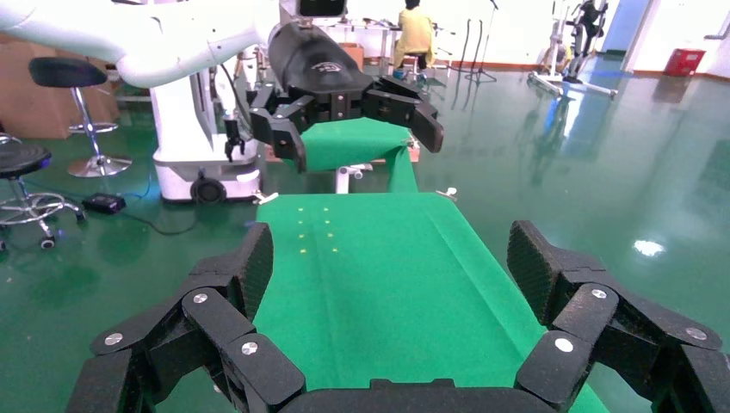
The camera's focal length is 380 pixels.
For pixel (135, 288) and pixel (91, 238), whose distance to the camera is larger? Pixel (91, 238).
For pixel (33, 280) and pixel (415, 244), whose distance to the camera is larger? Pixel (33, 280).
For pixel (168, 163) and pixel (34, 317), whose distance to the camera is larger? Pixel (168, 163).
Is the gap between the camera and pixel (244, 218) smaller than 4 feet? No.
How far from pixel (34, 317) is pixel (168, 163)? Approximately 2.8 feet.
